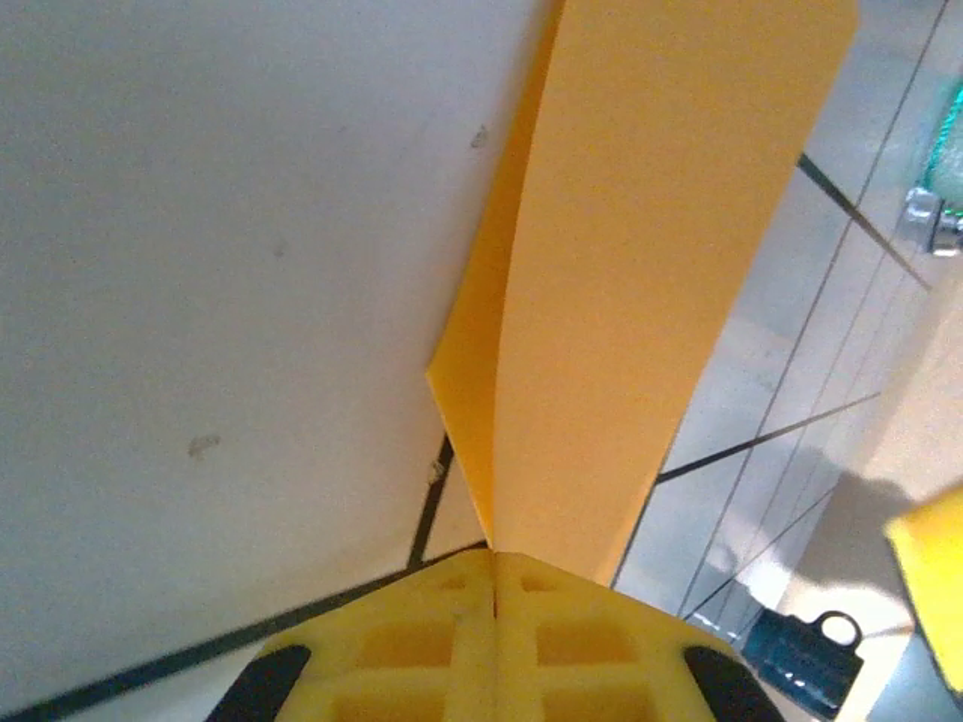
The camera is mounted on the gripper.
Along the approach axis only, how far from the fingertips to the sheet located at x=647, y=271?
Around 5.1 centimetres
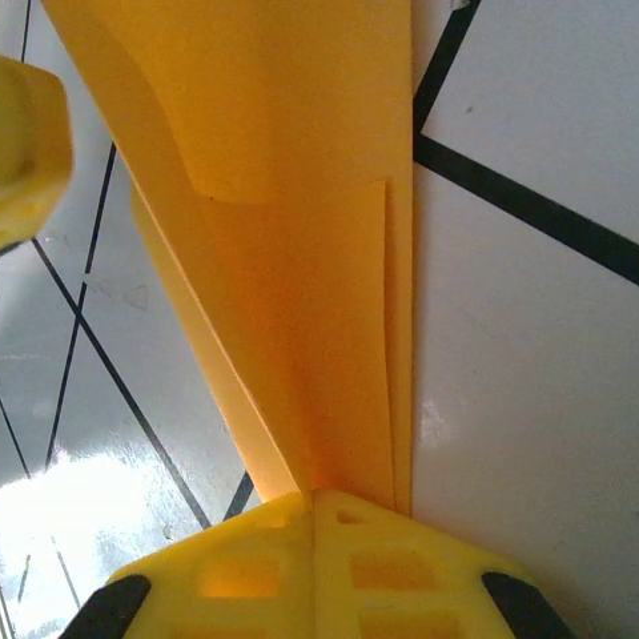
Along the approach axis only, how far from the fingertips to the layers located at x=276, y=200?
Around 3.0 centimetres
